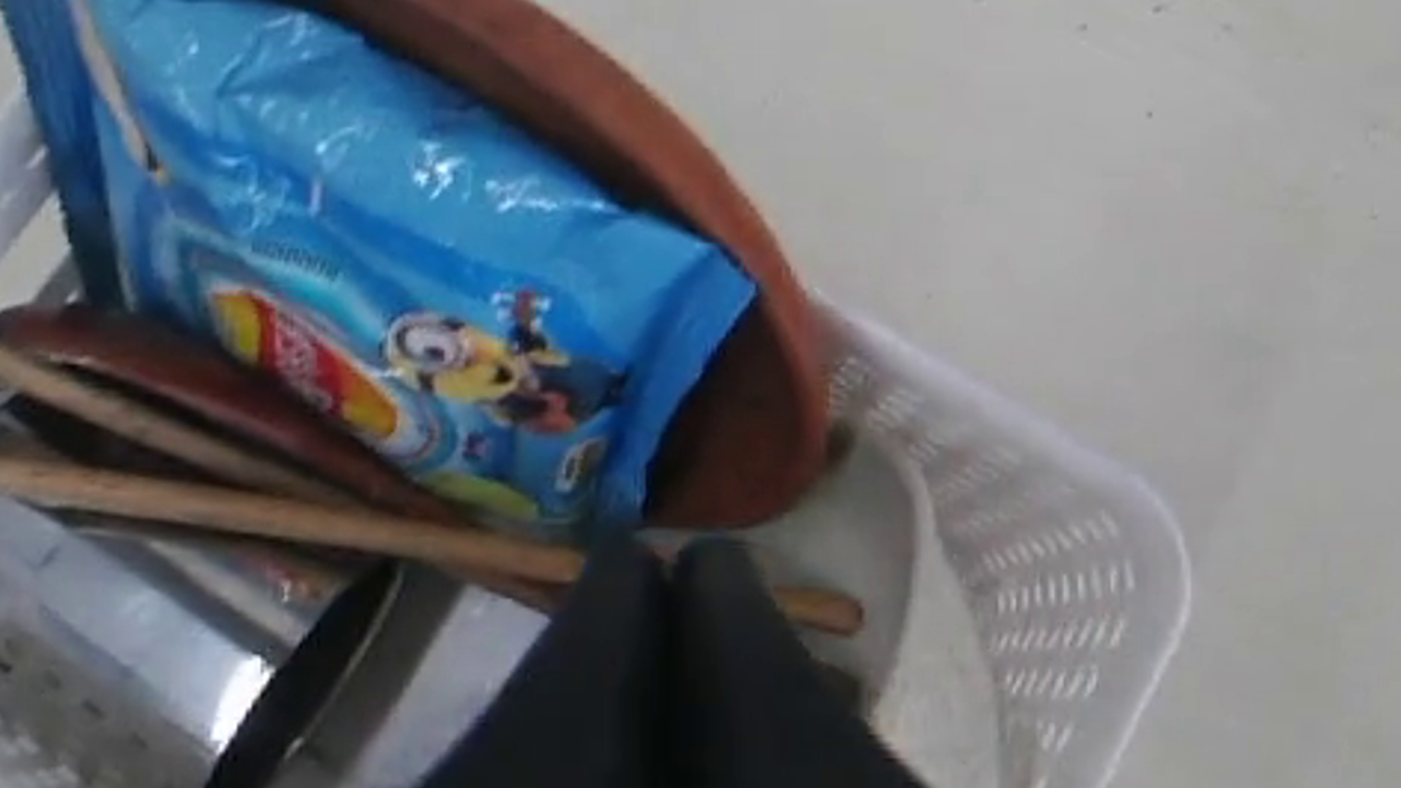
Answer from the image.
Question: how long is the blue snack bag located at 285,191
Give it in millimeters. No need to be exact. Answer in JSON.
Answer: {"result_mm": 125}

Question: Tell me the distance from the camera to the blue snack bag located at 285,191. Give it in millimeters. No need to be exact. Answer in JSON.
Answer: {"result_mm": 227}

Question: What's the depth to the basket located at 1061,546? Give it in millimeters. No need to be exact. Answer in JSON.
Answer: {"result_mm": 260}

